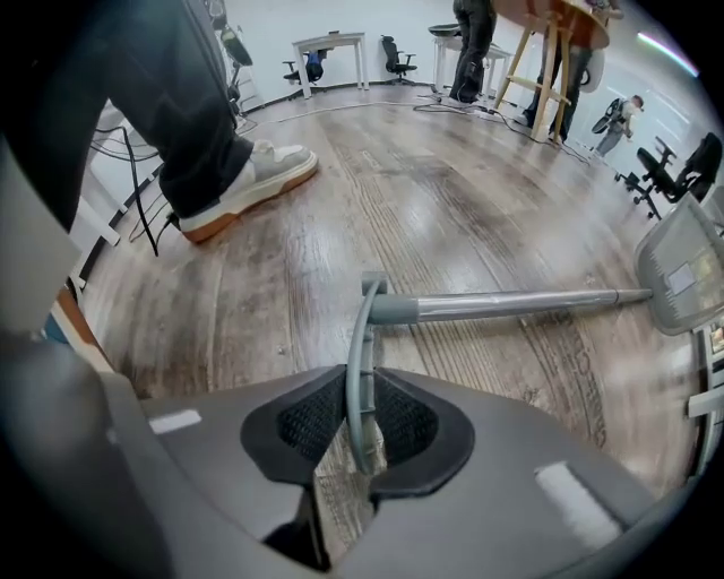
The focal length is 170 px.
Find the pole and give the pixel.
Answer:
(510, 302)

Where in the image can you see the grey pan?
(681, 271)

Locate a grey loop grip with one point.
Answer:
(358,363)

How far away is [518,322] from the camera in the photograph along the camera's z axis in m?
0.840
